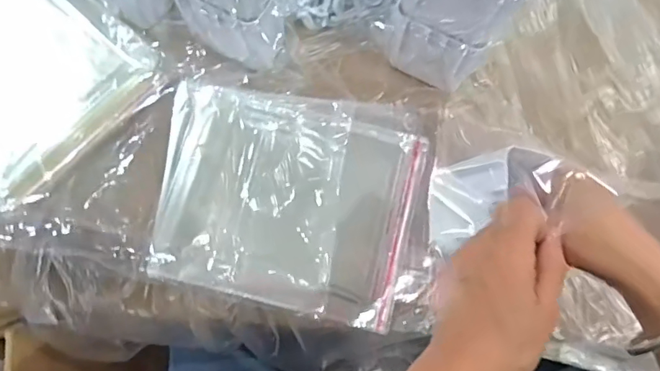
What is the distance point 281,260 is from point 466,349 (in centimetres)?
23.9

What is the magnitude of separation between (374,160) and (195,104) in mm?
199

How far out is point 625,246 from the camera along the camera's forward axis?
11.72 inches

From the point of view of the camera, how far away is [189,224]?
1.589 feet

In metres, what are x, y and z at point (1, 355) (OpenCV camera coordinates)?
(-0.345, 0.178, 0.509)

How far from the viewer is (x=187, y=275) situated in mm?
471

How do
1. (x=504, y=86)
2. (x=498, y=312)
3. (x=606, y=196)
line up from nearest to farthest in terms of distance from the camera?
(x=498, y=312) → (x=606, y=196) → (x=504, y=86)

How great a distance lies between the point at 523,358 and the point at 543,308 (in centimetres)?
3.2

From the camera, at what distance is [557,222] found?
317 mm

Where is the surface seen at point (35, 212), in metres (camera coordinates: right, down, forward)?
(-0.289, 0.026, 0.474)

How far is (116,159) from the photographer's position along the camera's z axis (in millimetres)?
500

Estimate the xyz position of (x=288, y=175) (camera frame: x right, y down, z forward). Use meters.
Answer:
(-0.043, -0.010, 0.504)

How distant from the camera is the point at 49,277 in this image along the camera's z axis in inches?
18.32

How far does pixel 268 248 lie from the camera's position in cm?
48.3

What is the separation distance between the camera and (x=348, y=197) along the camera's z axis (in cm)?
49.8

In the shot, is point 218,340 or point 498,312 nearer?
point 498,312

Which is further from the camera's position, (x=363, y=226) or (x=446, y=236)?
(x=363, y=226)

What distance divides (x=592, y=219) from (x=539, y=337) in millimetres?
88

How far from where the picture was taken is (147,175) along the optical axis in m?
0.50

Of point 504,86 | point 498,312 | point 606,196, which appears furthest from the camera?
point 504,86

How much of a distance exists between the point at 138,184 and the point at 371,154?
0.24 m

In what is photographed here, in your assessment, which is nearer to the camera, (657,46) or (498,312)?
(498,312)

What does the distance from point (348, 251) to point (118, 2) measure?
0.35 metres
